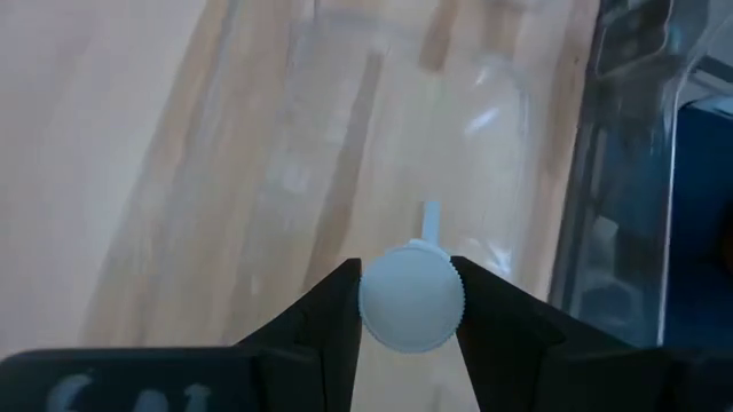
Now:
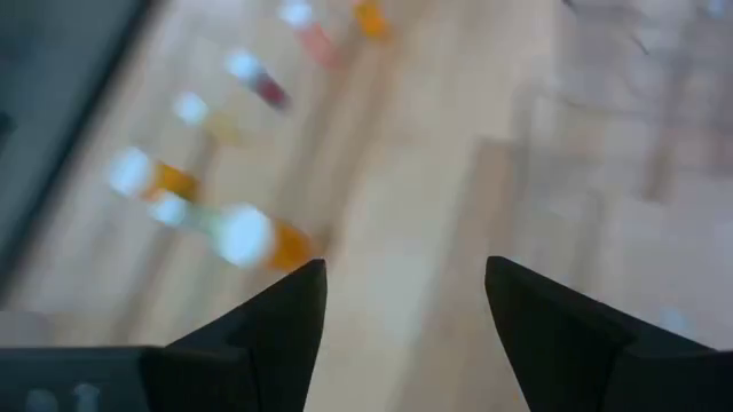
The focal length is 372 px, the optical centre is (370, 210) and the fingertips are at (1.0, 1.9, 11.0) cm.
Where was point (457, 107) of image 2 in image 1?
out of view
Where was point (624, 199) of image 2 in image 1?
[403, 64]
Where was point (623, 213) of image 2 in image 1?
[401, 80]
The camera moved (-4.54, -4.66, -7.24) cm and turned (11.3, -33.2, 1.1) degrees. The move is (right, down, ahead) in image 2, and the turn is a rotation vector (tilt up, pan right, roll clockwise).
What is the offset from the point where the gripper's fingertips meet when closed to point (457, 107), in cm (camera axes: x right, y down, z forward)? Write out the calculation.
Match in image 1: out of view, so can't triangulate
Estimated depth ≈ 32.3 cm
Right of the camera = (x - centre x) × depth / focal length = (457 - 370) × 32.3 / 372 = 7.6 cm
Down from the camera = (y - centre y) × depth / focal length = (107 - 210) × 32.3 / 372 = -8.9 cm
Offset = (right, down, depth) - fingertips = (7.6, -8.9, 32.3) - (1.0, 1.9, 11.0) = (6.6, -10.8, 21.3) cm
Between the fingers? no
